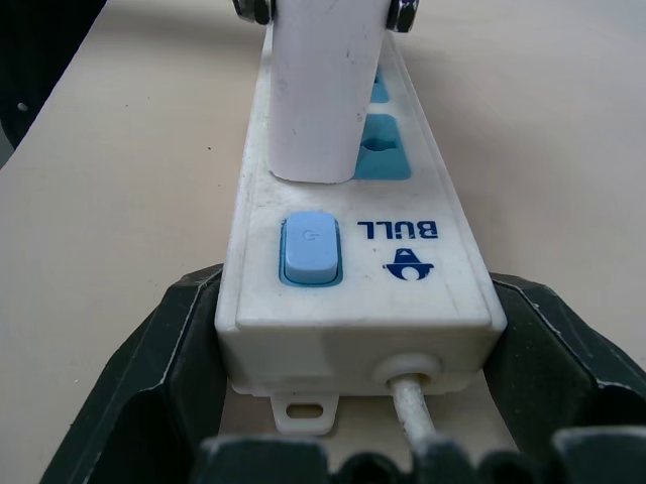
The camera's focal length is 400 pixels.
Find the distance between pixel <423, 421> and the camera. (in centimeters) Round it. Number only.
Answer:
7
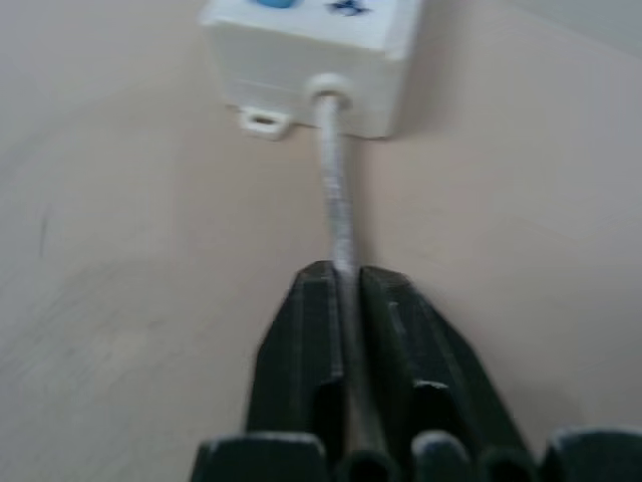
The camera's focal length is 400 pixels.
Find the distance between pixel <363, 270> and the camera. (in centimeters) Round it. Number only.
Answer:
9
